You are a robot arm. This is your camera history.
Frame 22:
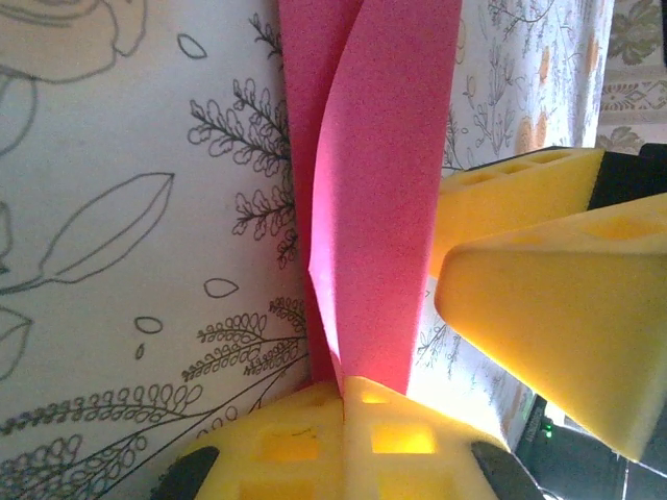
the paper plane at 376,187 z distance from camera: 3.5 in
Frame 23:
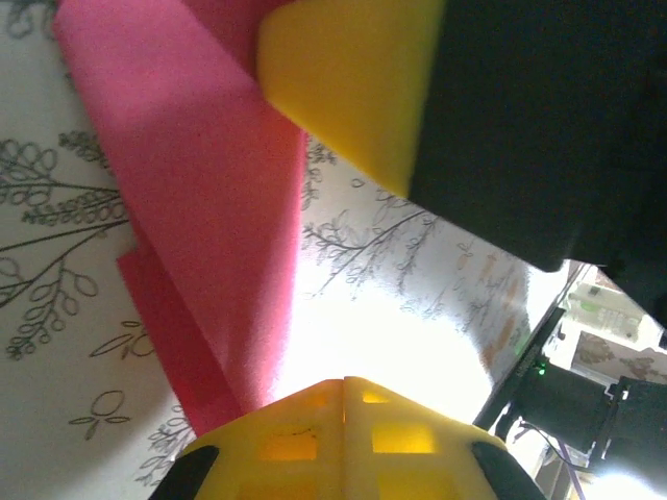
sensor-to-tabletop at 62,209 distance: 2.5 in
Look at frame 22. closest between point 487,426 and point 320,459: point 320,459
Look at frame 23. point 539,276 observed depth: 13.0 in
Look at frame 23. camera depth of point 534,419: 14.1 in
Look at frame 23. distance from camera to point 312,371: 5.1 in
